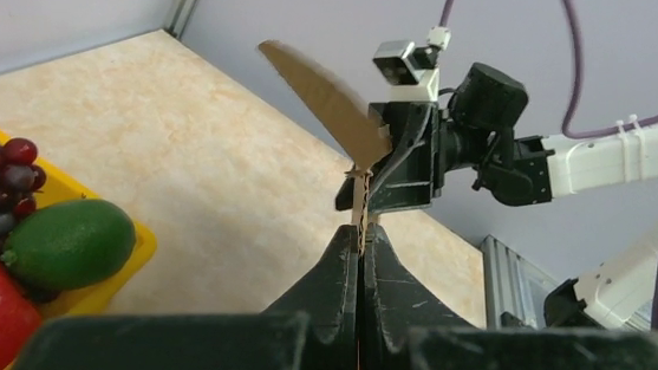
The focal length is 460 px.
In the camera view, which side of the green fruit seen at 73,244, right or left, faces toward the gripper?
Right.
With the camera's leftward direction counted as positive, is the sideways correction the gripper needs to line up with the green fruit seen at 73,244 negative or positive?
Positive.
